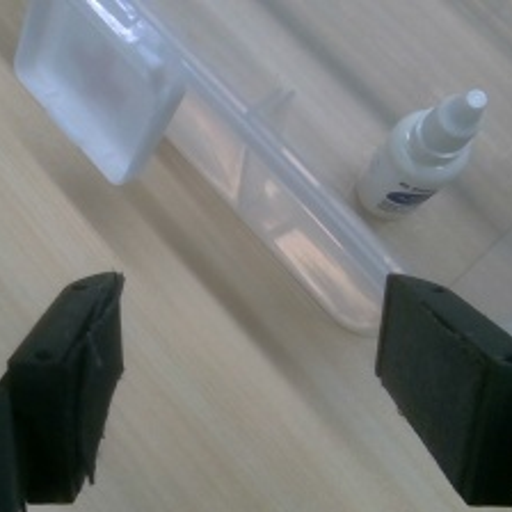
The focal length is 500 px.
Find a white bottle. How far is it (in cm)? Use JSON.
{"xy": [419, 161], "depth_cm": 18.3}
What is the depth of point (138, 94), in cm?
16.8
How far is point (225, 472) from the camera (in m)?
0.221
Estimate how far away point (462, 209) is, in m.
0.240
